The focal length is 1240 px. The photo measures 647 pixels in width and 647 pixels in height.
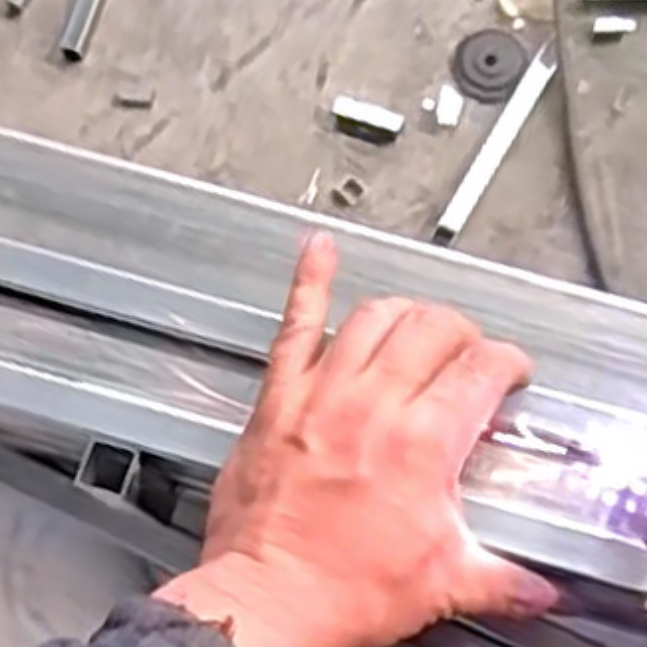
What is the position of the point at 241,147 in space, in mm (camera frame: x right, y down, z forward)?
(-97, -212, 1522)

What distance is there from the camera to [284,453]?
0.47 meters

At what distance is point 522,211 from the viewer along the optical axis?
1.47 meters

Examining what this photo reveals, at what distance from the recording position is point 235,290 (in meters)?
0.61

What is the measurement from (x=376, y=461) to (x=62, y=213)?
26.6cm

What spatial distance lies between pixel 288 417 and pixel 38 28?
1.22 m

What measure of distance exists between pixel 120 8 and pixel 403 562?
125.4 centimetres

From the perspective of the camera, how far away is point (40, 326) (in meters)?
0.55

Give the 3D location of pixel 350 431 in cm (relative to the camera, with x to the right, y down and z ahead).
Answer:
(1.0, 4.0, 45.6)

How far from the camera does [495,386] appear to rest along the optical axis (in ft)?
1.53

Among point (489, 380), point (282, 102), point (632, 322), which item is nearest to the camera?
point (489, 380)

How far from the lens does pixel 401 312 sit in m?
0.48

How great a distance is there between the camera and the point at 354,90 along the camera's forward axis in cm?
153.0

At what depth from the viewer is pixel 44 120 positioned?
1565mm

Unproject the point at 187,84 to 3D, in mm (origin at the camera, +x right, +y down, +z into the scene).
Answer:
(-163, -292, 1552)

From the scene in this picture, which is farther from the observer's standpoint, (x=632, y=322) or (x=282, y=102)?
(x=282, y=102)

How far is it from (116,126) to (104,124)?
0.02m

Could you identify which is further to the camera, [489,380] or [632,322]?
[632,322]

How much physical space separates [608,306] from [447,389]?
0.15 meters

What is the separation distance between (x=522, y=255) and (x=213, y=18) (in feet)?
1.59

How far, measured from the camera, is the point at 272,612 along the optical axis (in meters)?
0.43

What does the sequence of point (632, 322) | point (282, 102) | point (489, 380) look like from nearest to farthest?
point (489, 380)
point (632, 322)
point (282, 102)
